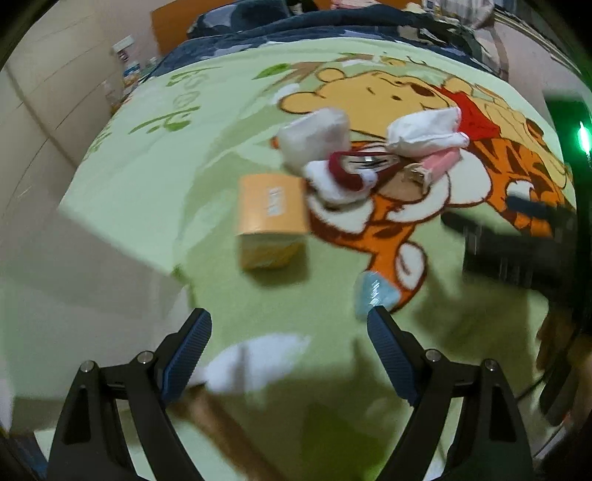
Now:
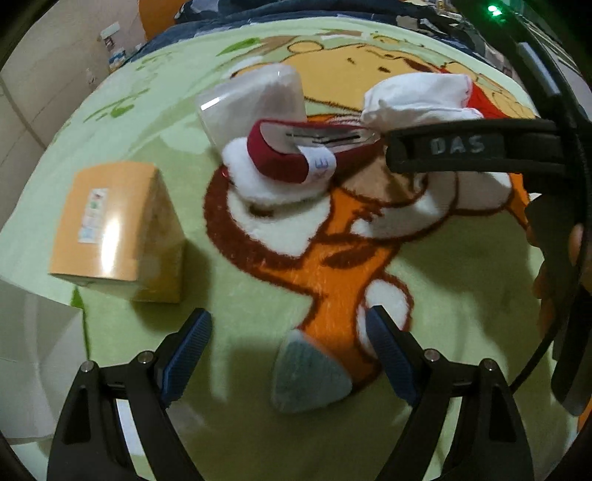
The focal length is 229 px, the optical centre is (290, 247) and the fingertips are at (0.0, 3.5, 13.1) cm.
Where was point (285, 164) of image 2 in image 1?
[351, 180]
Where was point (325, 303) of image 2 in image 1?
[378, 257]
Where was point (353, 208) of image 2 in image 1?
[386, 205]
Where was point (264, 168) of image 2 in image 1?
[340, 182]
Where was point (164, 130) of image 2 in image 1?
[236, 147]
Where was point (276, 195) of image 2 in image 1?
[343, 198]
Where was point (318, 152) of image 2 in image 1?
[367, 172]
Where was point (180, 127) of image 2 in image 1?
[249, 145]
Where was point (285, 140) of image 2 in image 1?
[350, 165]
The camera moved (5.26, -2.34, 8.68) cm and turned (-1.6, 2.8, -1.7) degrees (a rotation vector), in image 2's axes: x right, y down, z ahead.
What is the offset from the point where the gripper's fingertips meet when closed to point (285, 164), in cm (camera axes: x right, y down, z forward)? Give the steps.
Same point in image 1: (351, 180)
Lens distortion: too large to triangulate
Depth ≈ 11.5 cm
Right of the camera ≈ -0.3 cm
Down from the camera ≈ -4.4 cm
Offset = (right, down, depth) − fingertips = (-0.3, -4.4, 11.5) − (0.0, 3.5, 13.1) = (-0.3, -7.9, -1.6) cm
Between the fingers? no
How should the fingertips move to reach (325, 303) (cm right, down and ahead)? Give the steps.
Same point in image 1: (378, 257)
Lens distortion: small
Without the rotation = (378, 257) rotated by (1.6, -2.8, 1.7) degrees = (365, 253)
Disparity in y = 253 − 303 = -50 px
Pixels from centre = 253 − 247 = 6 px
Depth = (focal length × move down − pixels from centre × move ahead) ÷ disparity = (229 × (-2.34) − 6 × 8.68) ÷ (-50) = (-535.86 − 52.08) ÷ (-50) = -587.94 ÷ (-50) = 11.8 cm
Right of the camera = (x − centre x) × depth ÷ focal length = (325 − 290) × 11.8 ÷ 229 = 1.8 cm
Down from the camera = (y − centre y) × depth ÷ focal length = (303 − 247) × 11.8 ÷ 229 = 2.9 cm
Offset = (right, down, depth) − fingertips = (1.8, 2.9, 11.8) − (0.0, 3.5, 13.1) = (1.8, -0.6, -1.3) cm
Between the fingers? yes
